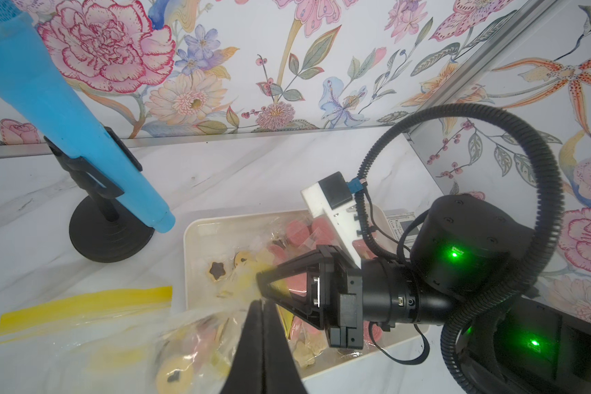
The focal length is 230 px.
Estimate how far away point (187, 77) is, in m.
0.38
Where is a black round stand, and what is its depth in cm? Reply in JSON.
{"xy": [108, 239], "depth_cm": 32.4}
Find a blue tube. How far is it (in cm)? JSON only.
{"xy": [3, 58], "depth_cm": 13.0}
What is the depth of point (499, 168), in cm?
54.7
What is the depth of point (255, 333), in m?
0.07
